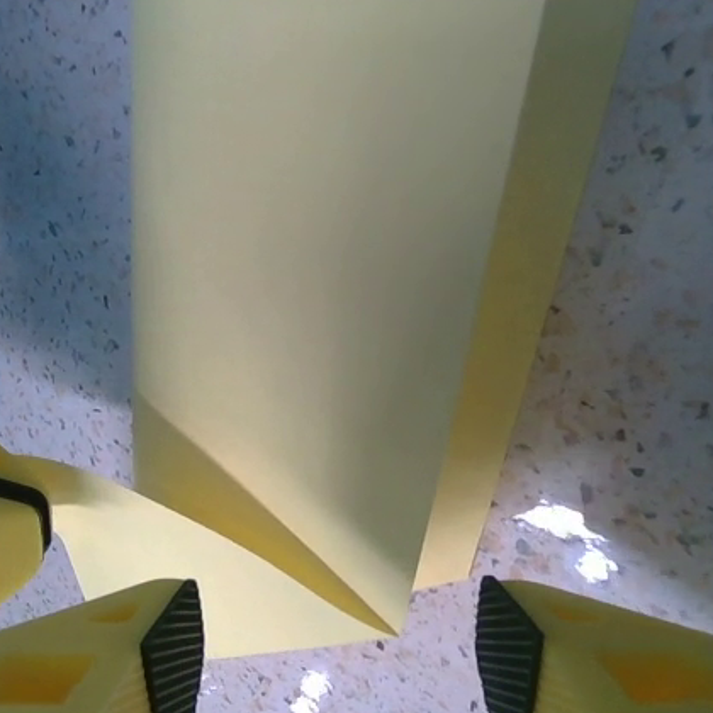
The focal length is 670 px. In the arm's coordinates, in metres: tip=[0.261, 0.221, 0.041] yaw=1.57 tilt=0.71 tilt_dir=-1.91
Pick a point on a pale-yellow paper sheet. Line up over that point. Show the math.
Pale-yellow paper sheet: pixel (348, 274)
Spot straight below the gripper: (449, 529)
Gap right in the image ≈ -0.020 m
Gap up in the image ≈ 0.044 m
Image right, in the arm's axes = (cos(yaw), sin(yaw)) = (cos(1.57), sin(1.57)) = (0.001, 1.000)
Image up, in the arm's axes = (-sin(yaw), cos(yaw)) = (-1.000, 0.001)
Move = gap right × image right + gap up × image up = -0.020 × (0.001, 1.000) + 0.044 × (-1.000, 0.001) = (-0.044, -0.020) m
Target = tip + move = (0.261, 0.221) + (-0.044, -0.020) = (0.217, 0.201) m
Length of the move = √((-0.044)² + (-0.020)²) = 0.048 m
Lined up before the move (within 0.02 m)? 0.048 ≥ 0.02, so no
